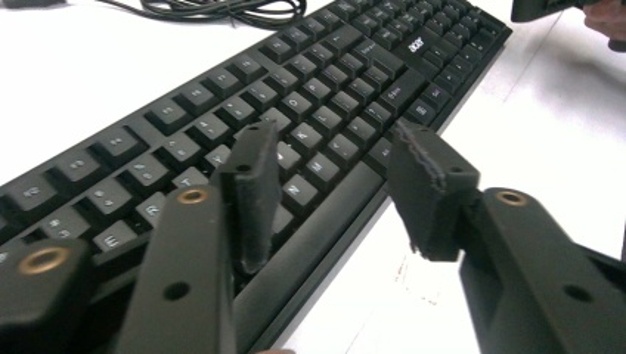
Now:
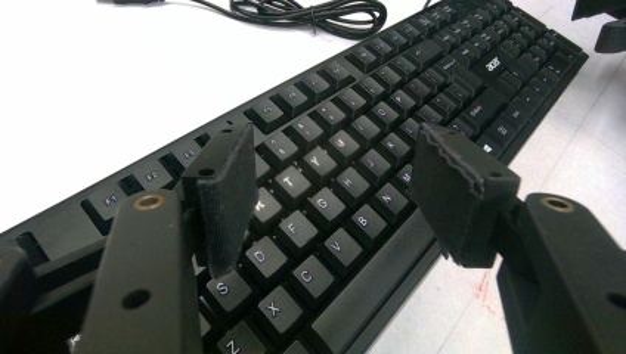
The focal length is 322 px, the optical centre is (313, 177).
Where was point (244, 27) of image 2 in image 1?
[157, 24]
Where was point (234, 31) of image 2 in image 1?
[147, 29]
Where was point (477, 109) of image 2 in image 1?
[396, 91]
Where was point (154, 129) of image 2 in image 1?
[51, 139]
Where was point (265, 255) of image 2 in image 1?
hidden
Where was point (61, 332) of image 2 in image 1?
on the gripper
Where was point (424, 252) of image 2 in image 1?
[335, 241]
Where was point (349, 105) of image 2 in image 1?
[258, 98]
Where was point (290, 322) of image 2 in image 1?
hidden
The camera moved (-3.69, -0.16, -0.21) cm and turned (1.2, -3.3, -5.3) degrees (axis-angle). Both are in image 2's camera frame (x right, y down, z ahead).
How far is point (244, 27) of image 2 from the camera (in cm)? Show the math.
Match in image 1: (157, 24)
Lens distortion: small
Corrected for the turn = (157, 24) rotated by (-1.2, 3.3, 5.3) degrees = (194, 23)
Parallax in x = 194 - 244 = -50 px
Pixels from centre = 194 - 313 = -119 px
Depth = (focal length × move right - pixels from centre × move ahead) / parallax = (322 × (-3.69) - (-119) × (-0.21)) / (-50) = (-1188.18 - 24.99) / (-50) = -1213.17 / (-50) = 24.3 cm
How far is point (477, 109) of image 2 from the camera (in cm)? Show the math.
Match in image 1: (396, 91)
Lens distortion: small
Corrected for the turn = (396, 91) rotated by (-1.2, 3.3, 5.3) degrees = (423, 106)
Parallax in x = 423 - 477 = -54 px
Pixels from centre = 423 - 313 = 110 px
Depth = (focal length × move right - pixels from centre × move ahead) / parallax = (322 × (-3.69) - 110 × (-0.21)) / (-54) = (-1188.18 - (-23.1)) / (-54) = -1165.08 / (-54) = 21.6 cm
